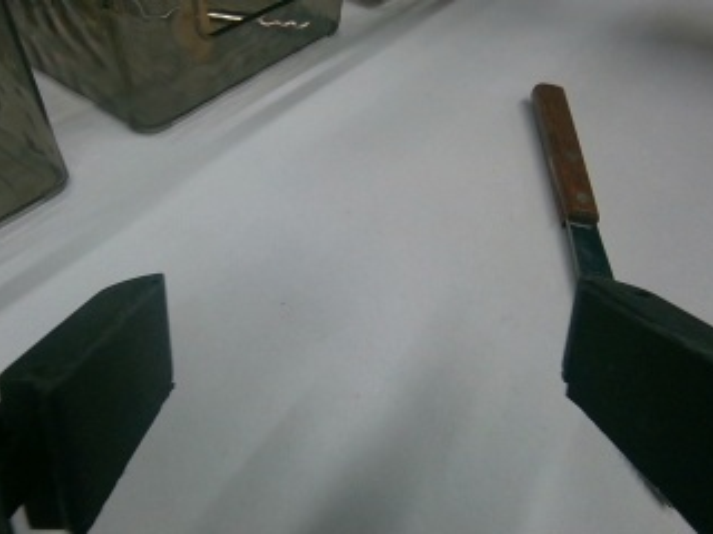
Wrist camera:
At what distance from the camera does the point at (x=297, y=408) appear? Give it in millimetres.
around 140 millimetres
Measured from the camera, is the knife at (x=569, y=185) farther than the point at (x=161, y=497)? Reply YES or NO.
YES
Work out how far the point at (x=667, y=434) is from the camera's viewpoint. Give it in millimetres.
around 73 millimetres
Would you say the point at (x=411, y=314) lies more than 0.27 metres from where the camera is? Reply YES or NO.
NO
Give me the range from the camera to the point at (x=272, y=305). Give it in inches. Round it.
around 6 inches
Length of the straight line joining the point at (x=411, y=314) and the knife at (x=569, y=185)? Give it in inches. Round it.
around 4 inches
